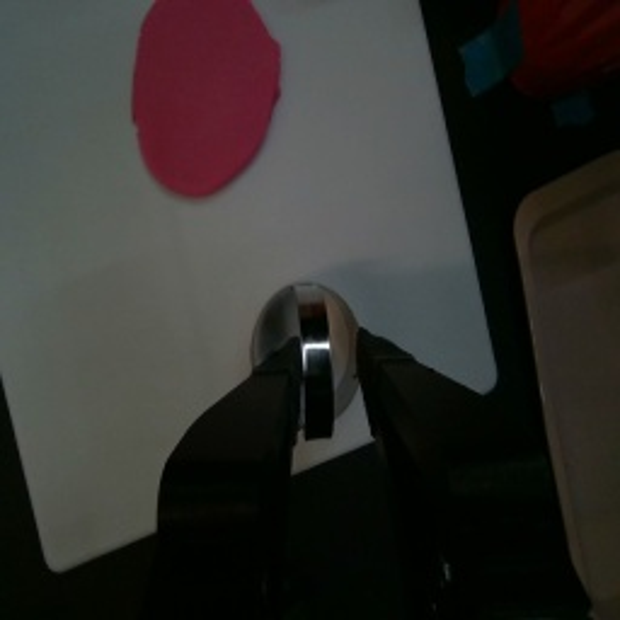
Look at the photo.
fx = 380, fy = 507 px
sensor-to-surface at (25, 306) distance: 220 mm
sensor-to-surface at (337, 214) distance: 220 mm
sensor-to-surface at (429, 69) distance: 223 mm
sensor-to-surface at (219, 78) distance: 217 mm
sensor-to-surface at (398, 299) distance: 221 mm
